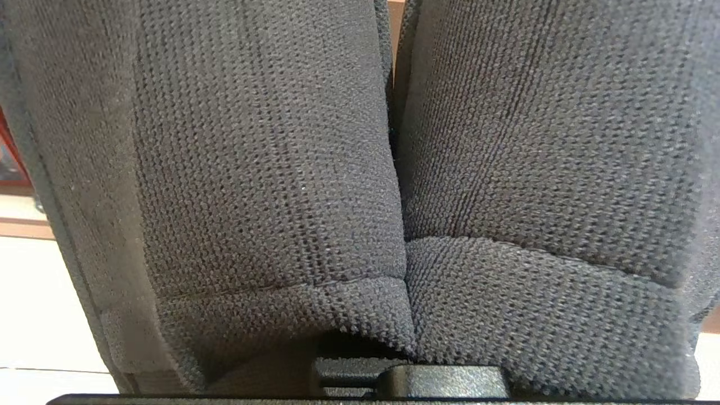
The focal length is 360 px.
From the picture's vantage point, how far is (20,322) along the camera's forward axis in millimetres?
740

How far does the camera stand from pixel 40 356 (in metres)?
0.695

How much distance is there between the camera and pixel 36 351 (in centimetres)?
70.1

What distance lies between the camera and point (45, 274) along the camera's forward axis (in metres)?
0.821

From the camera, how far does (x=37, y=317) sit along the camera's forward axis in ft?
2.456

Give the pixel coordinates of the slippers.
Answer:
(270, 169)

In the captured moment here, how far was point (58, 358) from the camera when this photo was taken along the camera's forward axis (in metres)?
0.695

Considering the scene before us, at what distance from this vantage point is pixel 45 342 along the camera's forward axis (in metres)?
0.715
